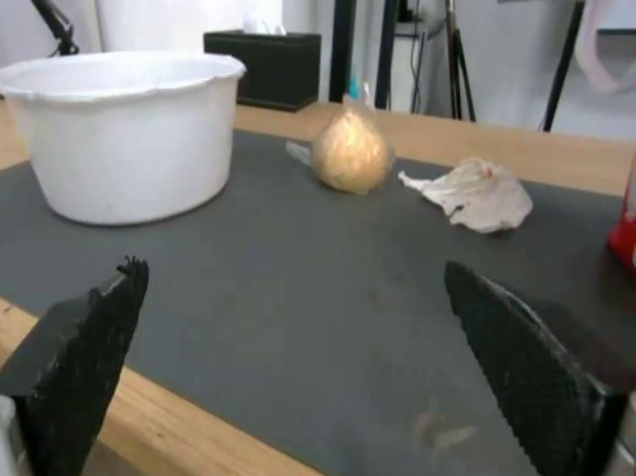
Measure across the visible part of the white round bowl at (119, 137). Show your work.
Physical span ≈ 18.1 cm
Opposite edges: (26, 144), (232, 130)
Span in the image = √((232 - 26)² + (144 - 130)²) = 206 px
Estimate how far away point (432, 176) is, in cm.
44.4
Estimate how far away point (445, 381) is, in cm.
21.2
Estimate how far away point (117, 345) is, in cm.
10.4
